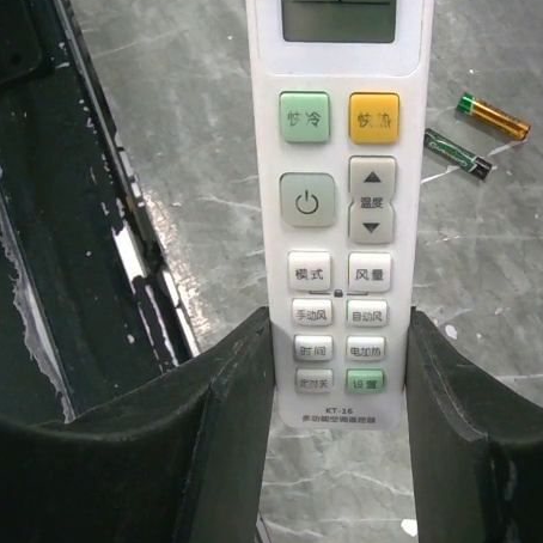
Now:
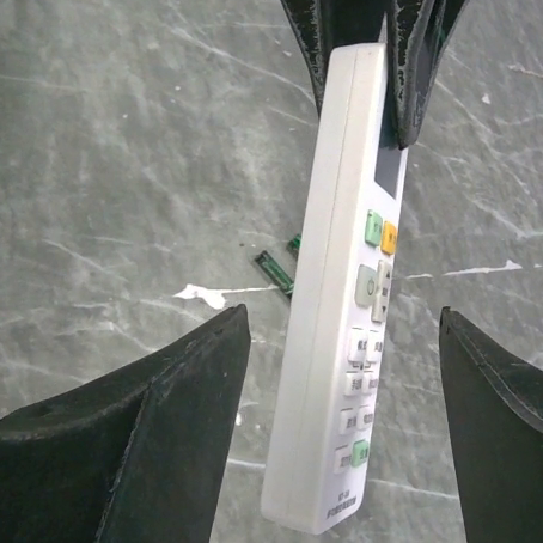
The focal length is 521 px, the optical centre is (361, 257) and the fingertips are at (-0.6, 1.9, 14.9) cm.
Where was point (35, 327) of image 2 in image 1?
[220, 286]
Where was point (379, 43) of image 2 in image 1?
out of view
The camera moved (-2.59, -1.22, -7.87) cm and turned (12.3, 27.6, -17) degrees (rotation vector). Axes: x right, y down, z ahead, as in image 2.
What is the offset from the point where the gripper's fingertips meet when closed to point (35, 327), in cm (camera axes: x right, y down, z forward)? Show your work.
In image 1: (220, 286)
Lens distortion: small
With the camera's turn undone = (220, 286) rotated by (-12.3, -27.6, 17) degrees = (-152, 325)
Shift in x = -152 − 35 = -187 px
Pixels from centre = -152 − 361 = -513 px
Depth = (focal length × move right − pixels from centre × move ahead) ÷ shift = (521 × (-2.59) − (-513) × (-7.87)) ÷ (-187) = (-1349.39 − 4037.31) ÷ (-187) = -5386.7 ÷ (-187) = 28.8 cm
Right of the camera ≈ -18.2 cm
Down from the camera ≈ 3.9 cm
From the fingertips = (right, down, depth) − fingertips = (-18.2, 3.9, 28.8) − (-0.6, 1.9, 14.9) = (-17.6, 2.0, 13.9) cm
Between the fingers? no
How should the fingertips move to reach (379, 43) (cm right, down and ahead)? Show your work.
In image 1: out of view, so can't triangulate
Depth ≈ 16.3 cm
Right of the camera = (x − centre x) × depth ÷ focal length = (379 − 361) × 16.3 ÷ 521 = 0.6 cm
Down from the camera = (y − centre y) × depth ÷ focal length = (43 − 257) × 16.3 ÷ 521 = -6.7 cm
From the fingertips = (right, down, depth) − fingertips = (0.6, -6.7, 16.3) − (-0.6, 1.9, 14.9) = (1.2, -8.6, 1.4) cm
Between the fingers? no
